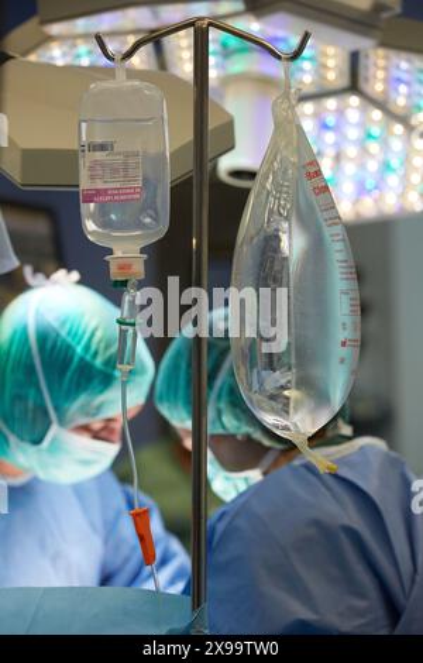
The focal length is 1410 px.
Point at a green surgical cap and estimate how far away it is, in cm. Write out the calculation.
Pixel: (217, 385)
Edges: (174, 340), (272, 446)
Apparent span = √((272 - 174)² + (446 - 340)²) = 144 px
Physical span ≈ 24.3 cm
Distance = focal length · physical span / apparent span = 1410 · 24.3 / 144 = 237.9 cm
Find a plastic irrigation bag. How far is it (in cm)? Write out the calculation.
Pixel: (292, 292)
Edges: (286, 67), (320, 470)
Apparent span = √((320 - 286)² + (470 - 67)²) = 404 px
Physical span ≈ 49.8 cm
Distance = focal length · physical span / apparent span = 1410 · 49.8 / 404 = 173.8 cm
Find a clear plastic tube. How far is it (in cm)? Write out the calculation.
Pixel: (126, 368)
Edges: (129, 284), (157, 588)
Apparent span = √((157 - 129)² + (588 - 284)²) = 305 px
Physical span ≈ 38.2 cm
Distance = focal length · physical span / apparent span = 1410 · 38.2 / 305 = 176.6 cm
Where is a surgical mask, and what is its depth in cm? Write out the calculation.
Pixel: (236, 480)
Edges: (210, 484), (278, 454)
Apparent span = √((278 - 210)² + (484 - 454)²) = 74 px
Physical span ≈ 12.4 cm
Distance = focal length · physical span / apparent span = 1410 · 12.4 / 74 = 236.3 cm
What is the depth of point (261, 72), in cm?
223.6
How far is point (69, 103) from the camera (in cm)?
216.0
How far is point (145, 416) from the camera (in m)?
2.370
